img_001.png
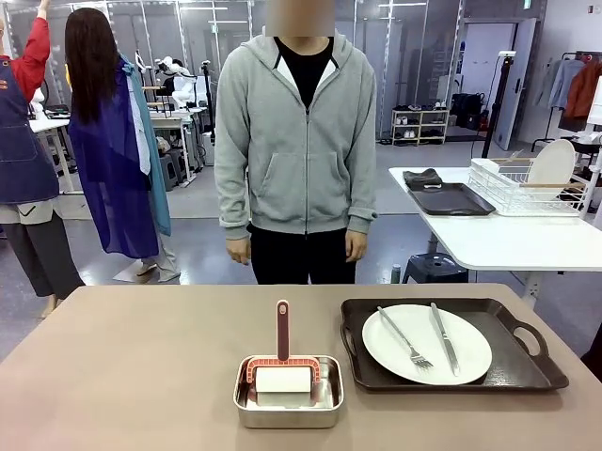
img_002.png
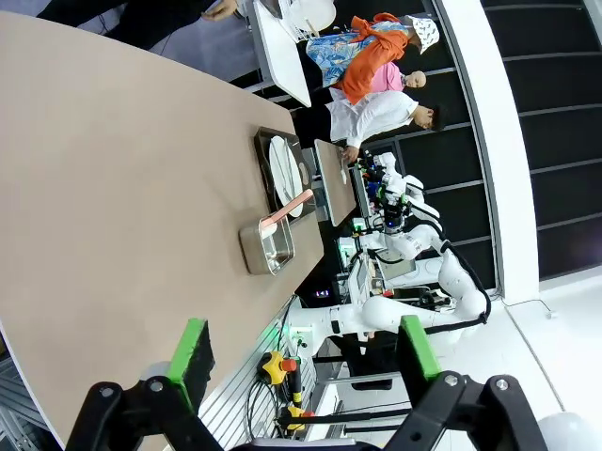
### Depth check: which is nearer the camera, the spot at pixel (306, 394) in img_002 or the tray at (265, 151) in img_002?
The tray at (265, 151) in img_002 is nearer the lens.

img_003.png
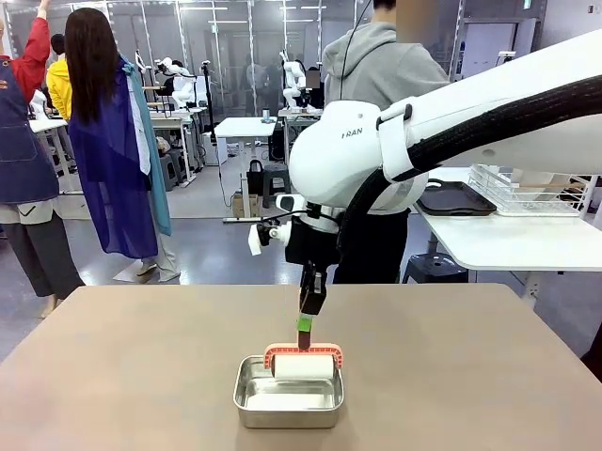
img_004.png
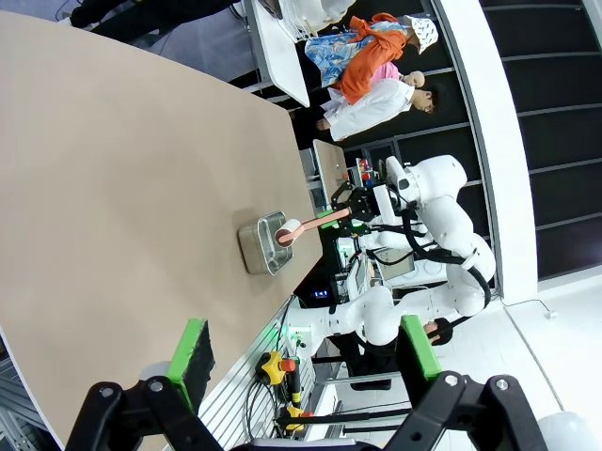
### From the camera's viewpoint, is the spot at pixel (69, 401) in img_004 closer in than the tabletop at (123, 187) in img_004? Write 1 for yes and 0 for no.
1

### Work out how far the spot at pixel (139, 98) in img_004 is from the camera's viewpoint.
The camera is 0.48 m from the spot at pixel (139, 98) in img_004.

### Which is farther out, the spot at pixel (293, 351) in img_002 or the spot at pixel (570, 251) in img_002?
the spot at pixel (570, 251) in img_002

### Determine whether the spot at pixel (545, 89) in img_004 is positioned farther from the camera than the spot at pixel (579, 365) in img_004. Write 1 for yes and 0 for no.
1

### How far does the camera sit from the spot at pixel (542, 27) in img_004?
The camera is 3.37 m from the spot at pixel (542, 27) in img_004.

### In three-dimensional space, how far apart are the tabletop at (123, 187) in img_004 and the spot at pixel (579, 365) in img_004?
Around 4.13 m.

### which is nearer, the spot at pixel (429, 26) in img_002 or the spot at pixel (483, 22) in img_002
That would be the spot at pixel (429, 26) in img_002.

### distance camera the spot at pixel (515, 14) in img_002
About 3.46 m from the camera.

